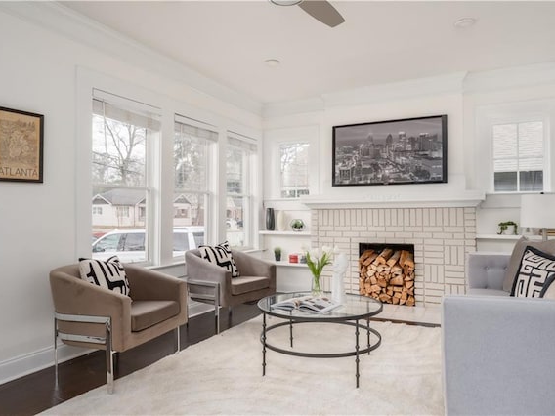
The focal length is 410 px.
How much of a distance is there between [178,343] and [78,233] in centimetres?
116

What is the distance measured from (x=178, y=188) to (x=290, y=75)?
1.80m

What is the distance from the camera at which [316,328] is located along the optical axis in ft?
12.2

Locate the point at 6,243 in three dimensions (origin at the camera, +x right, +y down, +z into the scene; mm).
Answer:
(-1812, 238, 2708)

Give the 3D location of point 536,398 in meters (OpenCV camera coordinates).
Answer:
(1.06, 0.78, 1.66)

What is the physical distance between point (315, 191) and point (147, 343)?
3028 millimetres

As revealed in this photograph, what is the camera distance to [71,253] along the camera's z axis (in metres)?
3.14

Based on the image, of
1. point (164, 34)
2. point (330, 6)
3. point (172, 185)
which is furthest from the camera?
point (172, 185)

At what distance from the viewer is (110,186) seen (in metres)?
3.60

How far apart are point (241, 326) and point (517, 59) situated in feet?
12.7

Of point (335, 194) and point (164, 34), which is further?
point (335, 194)

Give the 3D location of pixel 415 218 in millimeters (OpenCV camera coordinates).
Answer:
(1634, 121, 4801)

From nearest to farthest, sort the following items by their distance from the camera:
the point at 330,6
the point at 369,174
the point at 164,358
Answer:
1. the point at 330,6
2. the point at 164,358
3. the point at 369,174

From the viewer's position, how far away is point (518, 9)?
314 cm

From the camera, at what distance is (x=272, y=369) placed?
107 inches

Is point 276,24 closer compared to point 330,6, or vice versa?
point 330,6

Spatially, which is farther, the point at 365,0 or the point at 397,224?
the point at 397,224

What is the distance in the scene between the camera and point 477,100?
4.71 meters

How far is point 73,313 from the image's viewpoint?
8.60 feet

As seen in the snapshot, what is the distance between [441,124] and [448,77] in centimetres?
53

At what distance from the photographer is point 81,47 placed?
3274mm

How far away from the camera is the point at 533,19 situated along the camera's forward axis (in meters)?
3.31

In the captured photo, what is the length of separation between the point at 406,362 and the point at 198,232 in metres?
2.79
